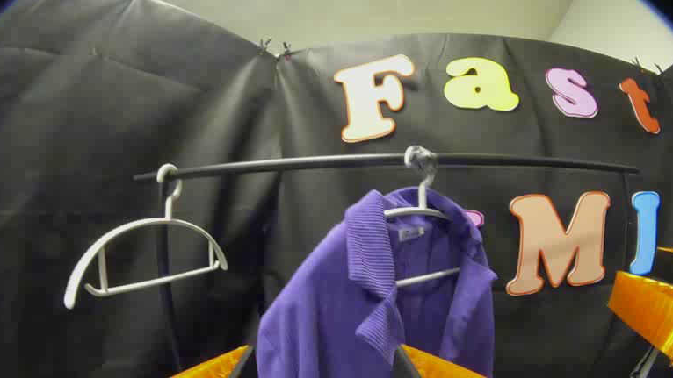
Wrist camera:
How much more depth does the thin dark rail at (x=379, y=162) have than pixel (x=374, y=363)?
13.0 cm

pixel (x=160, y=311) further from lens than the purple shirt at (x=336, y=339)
yep

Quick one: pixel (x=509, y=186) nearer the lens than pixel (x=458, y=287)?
nope

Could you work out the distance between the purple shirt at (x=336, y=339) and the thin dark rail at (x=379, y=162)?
24.1 cm

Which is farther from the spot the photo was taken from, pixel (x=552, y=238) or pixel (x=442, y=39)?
pixel (x=442, y=39)

